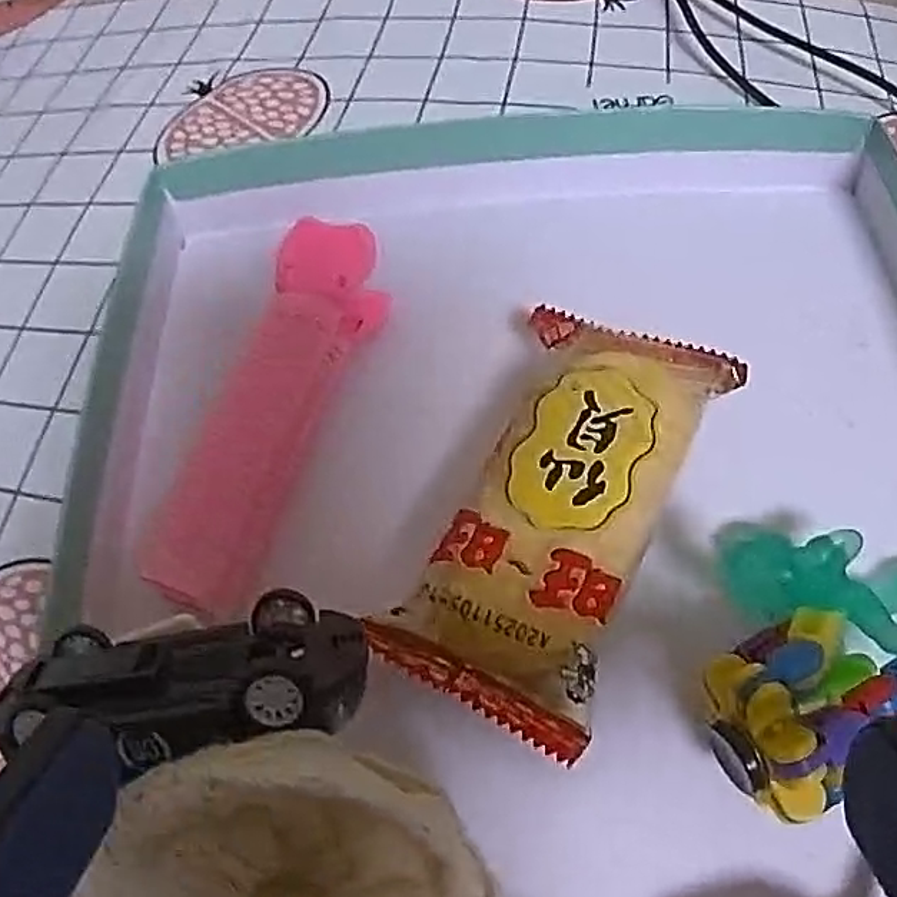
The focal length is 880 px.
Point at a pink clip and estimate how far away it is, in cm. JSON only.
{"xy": [258, 425], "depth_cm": 20.9}
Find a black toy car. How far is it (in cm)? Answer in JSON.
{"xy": [186, 683], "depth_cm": 14.7}
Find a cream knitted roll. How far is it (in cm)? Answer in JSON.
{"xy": [301, 883], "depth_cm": 13.0}
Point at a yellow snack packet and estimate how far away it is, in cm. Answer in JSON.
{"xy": [572, 525], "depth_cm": 18.2}
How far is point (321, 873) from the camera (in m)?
0.130
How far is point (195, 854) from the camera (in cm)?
12.8
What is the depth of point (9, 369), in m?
0.259
